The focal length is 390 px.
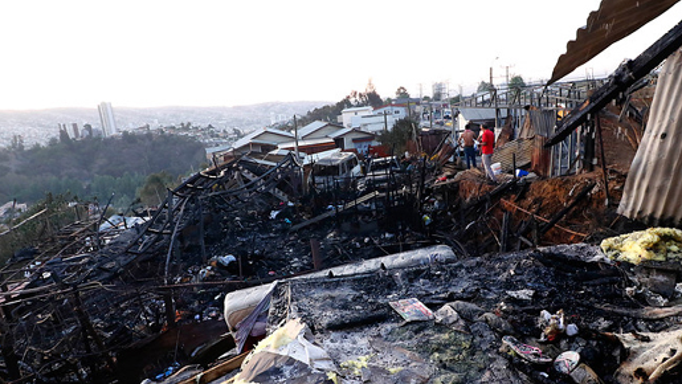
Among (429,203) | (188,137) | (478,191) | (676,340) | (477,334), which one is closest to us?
(676,340)

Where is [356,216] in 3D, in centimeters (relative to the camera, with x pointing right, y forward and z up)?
(45, 1202, -76)

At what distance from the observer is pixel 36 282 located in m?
7.23

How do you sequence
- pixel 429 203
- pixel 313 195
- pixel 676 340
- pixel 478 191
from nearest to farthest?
pixel 676 340 < pixel 478 191 < pixel 429 203 < pixel 313 195

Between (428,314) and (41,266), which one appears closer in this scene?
(428,314)

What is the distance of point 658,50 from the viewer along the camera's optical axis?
3.93 meters

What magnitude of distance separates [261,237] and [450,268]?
978cm

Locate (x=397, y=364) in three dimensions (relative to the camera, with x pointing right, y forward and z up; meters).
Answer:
(0.37, 2.59, -1.15)

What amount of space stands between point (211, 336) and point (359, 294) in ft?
13.6

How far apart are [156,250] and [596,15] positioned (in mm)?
9993

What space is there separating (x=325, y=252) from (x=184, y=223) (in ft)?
13.2

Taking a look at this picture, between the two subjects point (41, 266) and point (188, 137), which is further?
point (188, 137)

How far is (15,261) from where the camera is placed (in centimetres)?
869

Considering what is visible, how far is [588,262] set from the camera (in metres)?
3.87

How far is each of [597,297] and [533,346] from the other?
43.7 inches

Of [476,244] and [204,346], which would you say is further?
[476,244]

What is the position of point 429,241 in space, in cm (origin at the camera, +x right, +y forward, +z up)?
(201, 904, -115)

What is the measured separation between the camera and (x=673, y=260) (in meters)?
3.58

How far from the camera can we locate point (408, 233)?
33.9ft

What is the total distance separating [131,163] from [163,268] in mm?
42241

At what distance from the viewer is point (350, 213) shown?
41.2 ft

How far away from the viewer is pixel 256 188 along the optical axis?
44.9ft

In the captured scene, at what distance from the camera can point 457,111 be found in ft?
76.6
